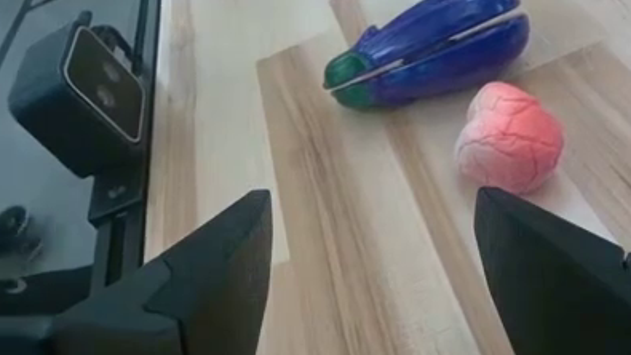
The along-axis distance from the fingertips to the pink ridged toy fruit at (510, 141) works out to 3.3cm.
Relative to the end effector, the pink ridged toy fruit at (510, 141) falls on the right.
